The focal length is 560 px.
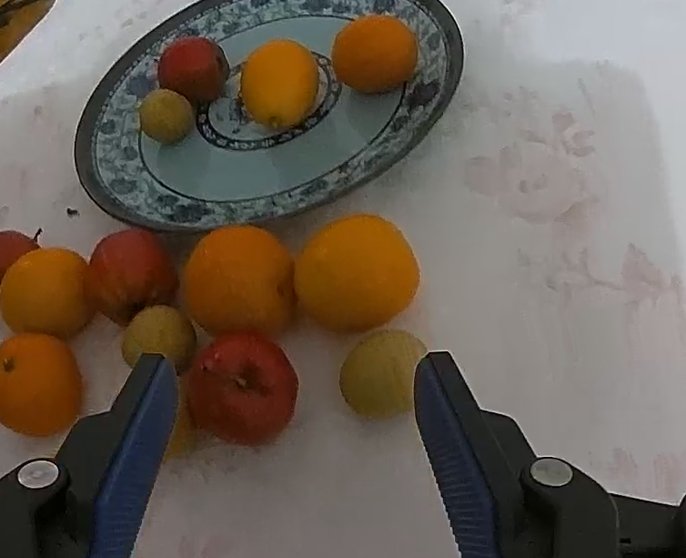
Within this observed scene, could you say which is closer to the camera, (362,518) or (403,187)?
(362,518)

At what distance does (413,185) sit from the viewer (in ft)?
0.650

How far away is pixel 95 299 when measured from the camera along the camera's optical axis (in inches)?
6.87

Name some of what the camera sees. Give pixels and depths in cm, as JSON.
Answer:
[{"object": "red apple", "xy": [246, 389], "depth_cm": 14.1}, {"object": "small yellow-green fruit", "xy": [382, 372], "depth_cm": 14.5}, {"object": "orange", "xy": [45, 290], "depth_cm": 17.2}]

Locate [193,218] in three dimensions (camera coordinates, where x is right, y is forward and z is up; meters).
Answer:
(-0.054, 0.197, 0.021)

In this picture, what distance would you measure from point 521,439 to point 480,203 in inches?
4.45

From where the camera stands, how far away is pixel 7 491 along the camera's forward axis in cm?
6.9

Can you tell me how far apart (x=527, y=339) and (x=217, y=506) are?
0.101 meters

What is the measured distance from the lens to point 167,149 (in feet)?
0.758

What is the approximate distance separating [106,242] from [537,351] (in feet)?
0.461

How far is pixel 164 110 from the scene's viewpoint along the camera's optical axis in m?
0.217

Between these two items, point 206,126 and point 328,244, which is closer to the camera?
point 328,244

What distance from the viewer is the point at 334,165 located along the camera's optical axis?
0.204 meters

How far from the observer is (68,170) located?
0.812ft

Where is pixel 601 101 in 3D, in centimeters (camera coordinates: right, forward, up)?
(10.5, 20.0, 6.8)

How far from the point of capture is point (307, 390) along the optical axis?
165mm

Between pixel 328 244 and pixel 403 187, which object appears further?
pixel 403 187

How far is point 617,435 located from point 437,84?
141 millimetres
